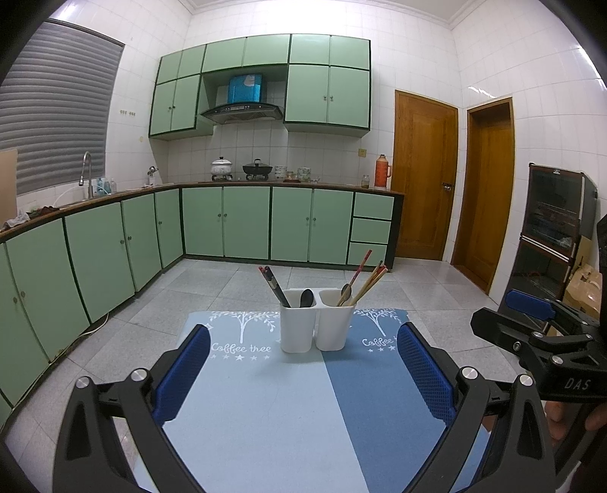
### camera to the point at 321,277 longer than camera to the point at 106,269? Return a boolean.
true

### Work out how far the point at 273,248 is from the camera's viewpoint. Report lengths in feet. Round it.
7 ft

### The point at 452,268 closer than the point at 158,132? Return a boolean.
false

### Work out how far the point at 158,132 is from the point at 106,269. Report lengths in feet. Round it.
5 ft

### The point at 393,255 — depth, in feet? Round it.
7 ft

